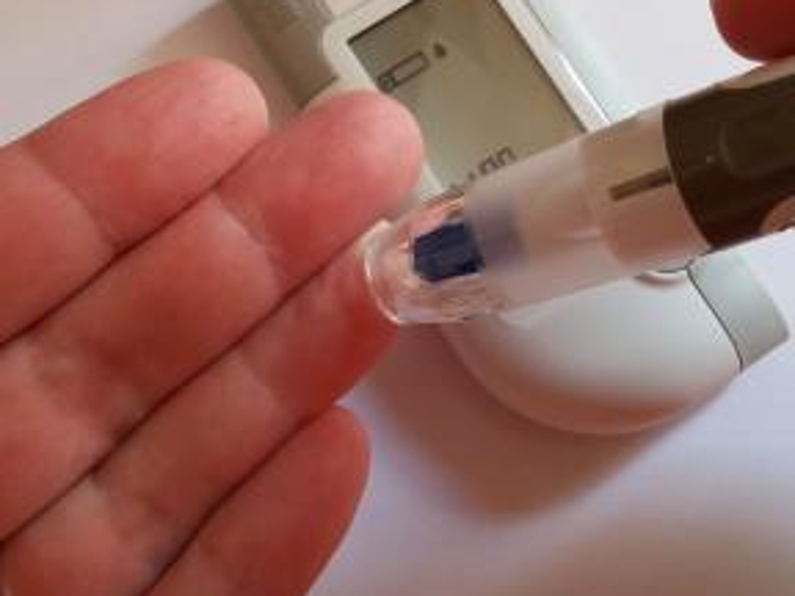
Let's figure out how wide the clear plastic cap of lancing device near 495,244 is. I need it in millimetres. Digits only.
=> 15
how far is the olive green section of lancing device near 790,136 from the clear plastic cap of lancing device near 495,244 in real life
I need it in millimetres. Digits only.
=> 39
